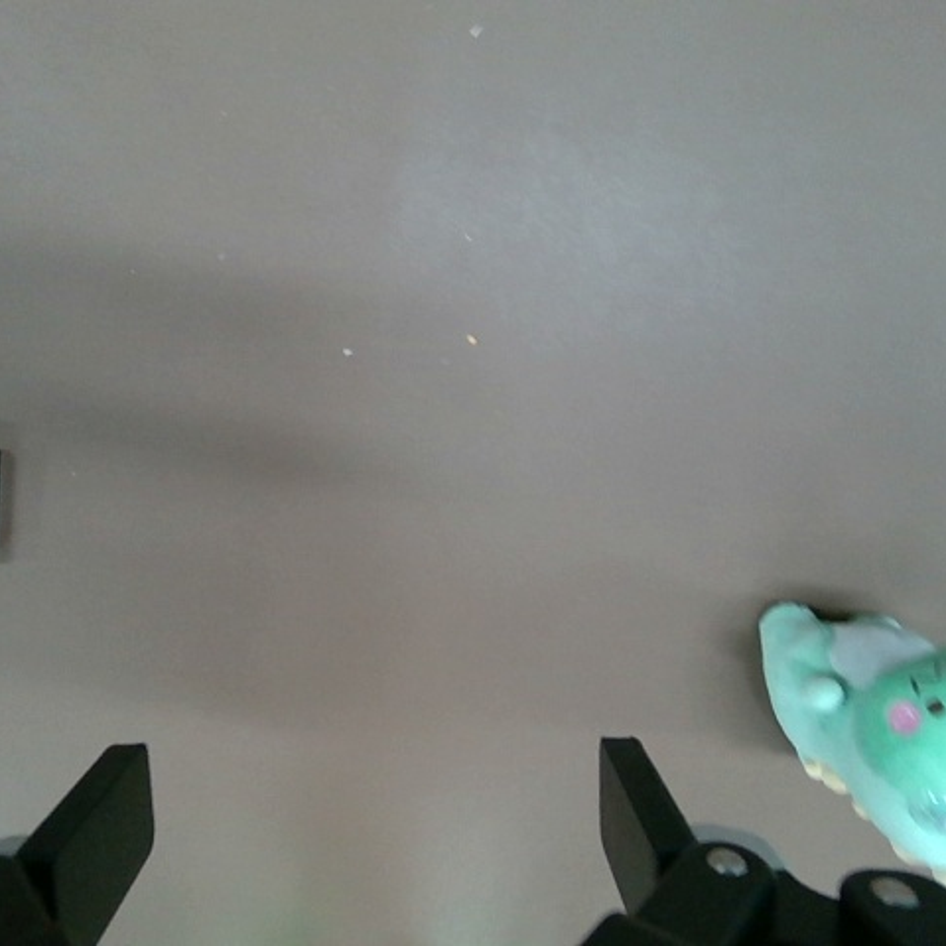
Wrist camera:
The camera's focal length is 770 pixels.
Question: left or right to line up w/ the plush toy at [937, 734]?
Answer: Right.

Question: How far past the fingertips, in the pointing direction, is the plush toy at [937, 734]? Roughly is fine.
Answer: 22 cm.

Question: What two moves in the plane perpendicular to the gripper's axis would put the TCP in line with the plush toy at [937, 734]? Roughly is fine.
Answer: Right: 28 cm, down: 10 cm.

